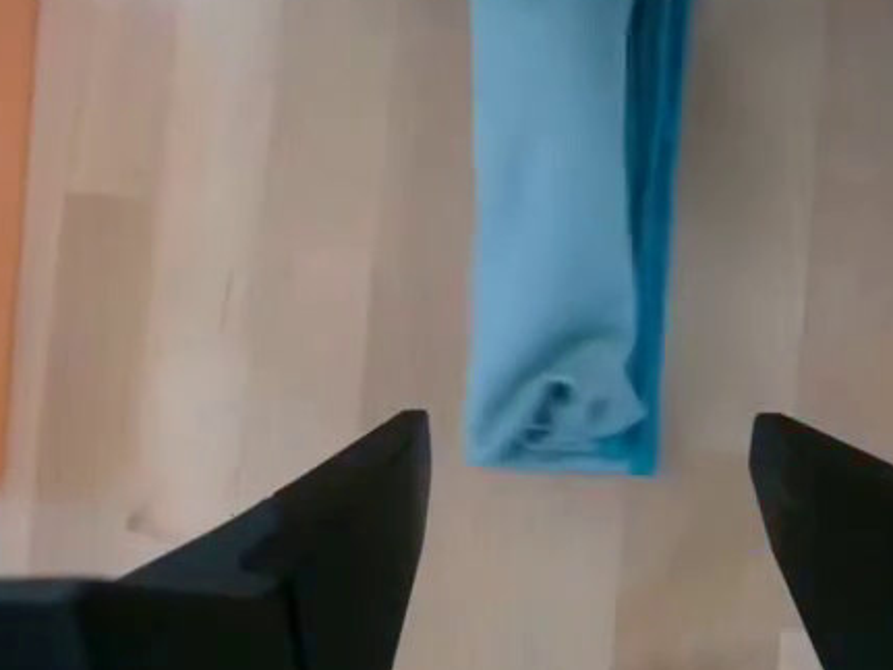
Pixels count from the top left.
Distance from the claw tips to the blue towel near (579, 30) is estimated at 13.2 centimeters.
